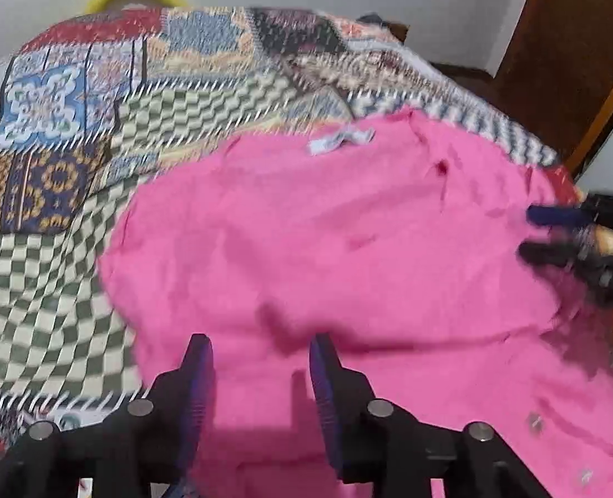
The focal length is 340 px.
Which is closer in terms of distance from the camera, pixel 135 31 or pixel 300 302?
pixel 300 302

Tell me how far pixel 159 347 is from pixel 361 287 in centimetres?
10.3

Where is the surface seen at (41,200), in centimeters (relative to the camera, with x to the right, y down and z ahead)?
(-26.9, -5.3, 27.0)

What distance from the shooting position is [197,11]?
44.9 centimetres

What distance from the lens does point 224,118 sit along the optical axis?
0.328 meters

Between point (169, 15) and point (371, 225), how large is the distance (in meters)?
0.516

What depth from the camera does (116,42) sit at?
1.241 feet

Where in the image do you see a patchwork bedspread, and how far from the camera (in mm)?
[41,167], 285 mm

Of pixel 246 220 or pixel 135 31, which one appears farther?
pixel 135 31

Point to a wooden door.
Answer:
(590,11)

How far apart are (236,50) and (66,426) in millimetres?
500

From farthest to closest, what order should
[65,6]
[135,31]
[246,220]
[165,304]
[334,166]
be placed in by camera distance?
1. [65,6]
2. [135,31]
3. [334,166]
4. [246,220]
5. [165,304]

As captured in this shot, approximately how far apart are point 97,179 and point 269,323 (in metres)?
0.233

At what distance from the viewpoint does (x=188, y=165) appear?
9.06 inches

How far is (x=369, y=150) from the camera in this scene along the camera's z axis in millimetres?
240

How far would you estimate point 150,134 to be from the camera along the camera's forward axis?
0.313 metres

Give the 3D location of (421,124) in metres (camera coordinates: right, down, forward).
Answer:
(0.106, -0.112, 0.282)

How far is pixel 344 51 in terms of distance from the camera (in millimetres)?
474

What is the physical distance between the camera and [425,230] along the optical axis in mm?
191
